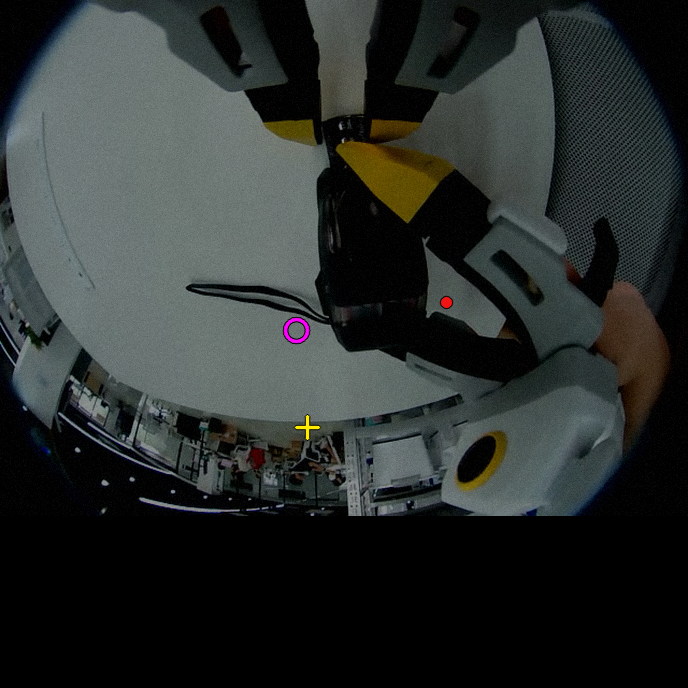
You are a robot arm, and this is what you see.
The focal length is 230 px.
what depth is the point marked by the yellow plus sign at ~251.5 cm
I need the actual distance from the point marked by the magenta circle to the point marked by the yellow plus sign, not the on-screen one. ~339.3 cm
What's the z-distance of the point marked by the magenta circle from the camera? ~21.1 cm
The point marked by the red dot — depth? ~20.5 cm
